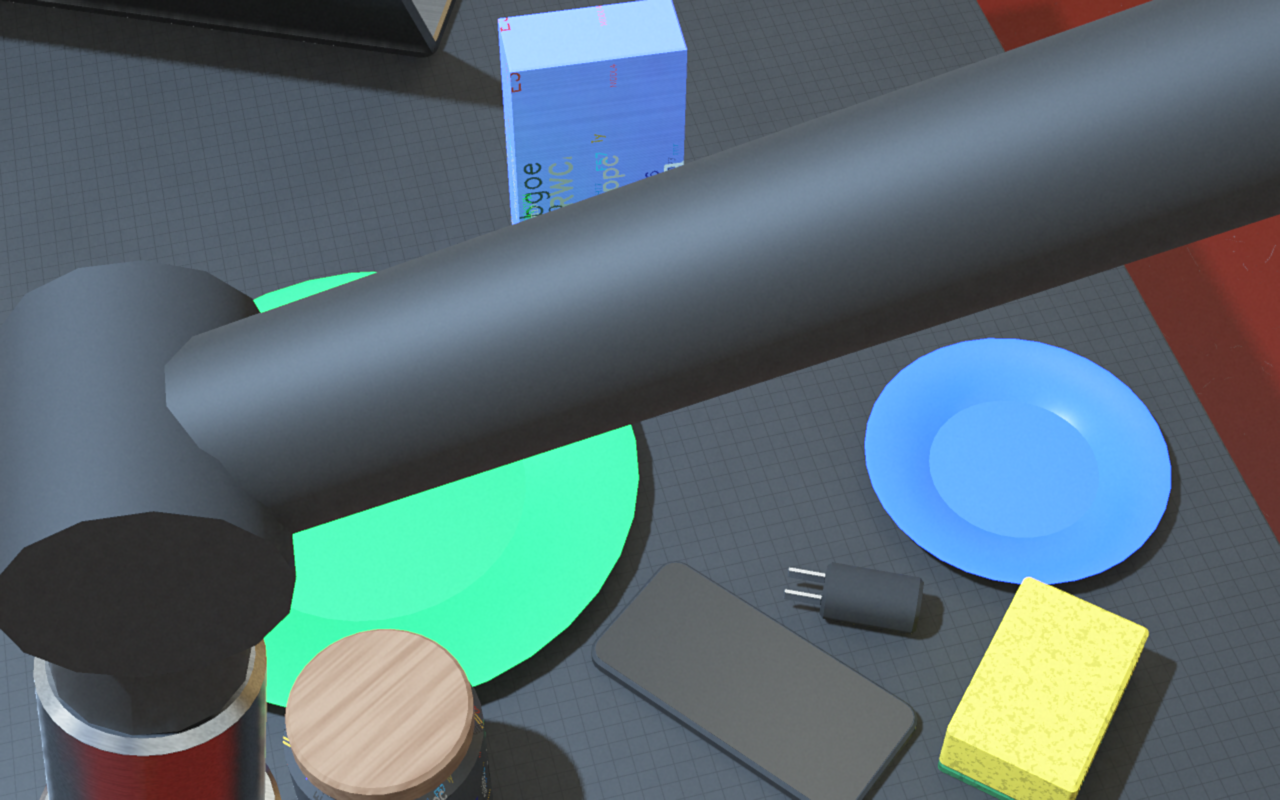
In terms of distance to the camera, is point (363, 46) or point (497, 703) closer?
point (497, 703)

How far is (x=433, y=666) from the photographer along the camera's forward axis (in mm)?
812

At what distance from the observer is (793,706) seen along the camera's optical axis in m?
0.904

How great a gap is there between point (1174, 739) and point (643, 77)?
398 mm

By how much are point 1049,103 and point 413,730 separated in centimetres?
48.0

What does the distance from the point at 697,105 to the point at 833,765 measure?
44.2cm

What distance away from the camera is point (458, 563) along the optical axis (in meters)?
0.956

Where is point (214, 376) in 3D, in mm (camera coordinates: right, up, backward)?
(-94, 5, -429)

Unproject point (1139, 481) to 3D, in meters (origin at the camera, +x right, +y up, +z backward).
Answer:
(0.251, -0.041, -0.980)

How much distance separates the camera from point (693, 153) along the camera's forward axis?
113.6cm

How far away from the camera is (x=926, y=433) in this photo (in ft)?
3.294

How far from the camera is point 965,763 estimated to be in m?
0.876

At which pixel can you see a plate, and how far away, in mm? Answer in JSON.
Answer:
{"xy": [1017, 461], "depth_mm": 996}

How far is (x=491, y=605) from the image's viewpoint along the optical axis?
93.5 cm

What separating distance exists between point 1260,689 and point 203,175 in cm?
63.9

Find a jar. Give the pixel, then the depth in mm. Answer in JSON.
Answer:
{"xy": [386, 723], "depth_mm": 795}

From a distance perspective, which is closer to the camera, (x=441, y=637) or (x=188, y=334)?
(x=188, y=334)

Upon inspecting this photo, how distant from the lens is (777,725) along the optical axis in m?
0.898

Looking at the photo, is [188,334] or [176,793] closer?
[188,334]
